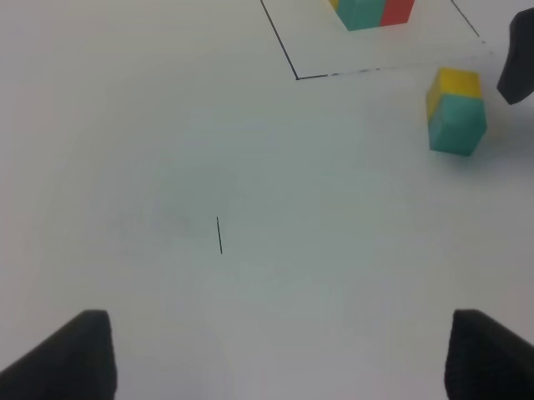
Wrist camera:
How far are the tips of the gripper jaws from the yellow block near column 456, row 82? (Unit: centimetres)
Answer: 43.4 cm
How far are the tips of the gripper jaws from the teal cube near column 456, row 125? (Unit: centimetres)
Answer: 39.2 cm
